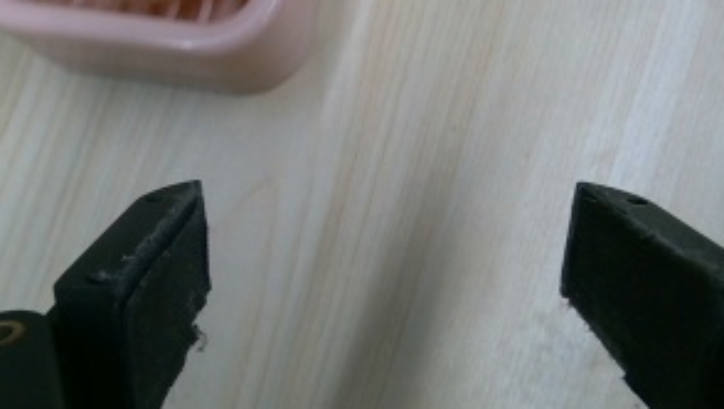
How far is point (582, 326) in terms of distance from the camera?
14.7 cm

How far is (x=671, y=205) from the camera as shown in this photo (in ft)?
0.48

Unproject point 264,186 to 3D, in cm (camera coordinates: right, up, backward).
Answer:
(-2.8, 0.5, -15.0)

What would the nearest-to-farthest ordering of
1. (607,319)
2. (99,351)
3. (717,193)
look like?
1. (99,351)
2. (607,319)
3. (717,193)

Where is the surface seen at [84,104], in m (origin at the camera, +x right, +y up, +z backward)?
(-0.082, 0.029, -0.153)

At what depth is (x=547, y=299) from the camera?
0.484 feet

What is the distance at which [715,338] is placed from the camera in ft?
0.23

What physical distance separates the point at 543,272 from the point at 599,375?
0.03m

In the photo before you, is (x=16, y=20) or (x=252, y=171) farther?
(x=252, y=171)

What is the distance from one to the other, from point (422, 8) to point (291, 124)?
5.0cm

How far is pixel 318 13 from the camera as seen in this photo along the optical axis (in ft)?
0.50

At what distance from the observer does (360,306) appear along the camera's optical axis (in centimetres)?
14.9

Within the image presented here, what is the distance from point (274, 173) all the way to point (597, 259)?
0.09 metres

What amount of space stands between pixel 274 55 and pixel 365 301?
7.0cm

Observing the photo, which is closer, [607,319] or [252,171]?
[607,319]

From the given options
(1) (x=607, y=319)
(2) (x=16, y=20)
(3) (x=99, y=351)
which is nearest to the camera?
(3) (x=99, y=351)

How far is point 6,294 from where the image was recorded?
0.498ft

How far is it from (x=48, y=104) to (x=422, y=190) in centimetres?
11.3

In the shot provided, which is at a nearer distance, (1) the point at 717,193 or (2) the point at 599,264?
(2) the point at 599,264

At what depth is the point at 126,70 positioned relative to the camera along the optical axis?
142 millimetres

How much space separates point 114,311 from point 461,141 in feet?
0.35

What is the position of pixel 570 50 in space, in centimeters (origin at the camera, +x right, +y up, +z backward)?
(5.8, 4.3, -14.9)

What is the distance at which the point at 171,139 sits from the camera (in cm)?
15.2
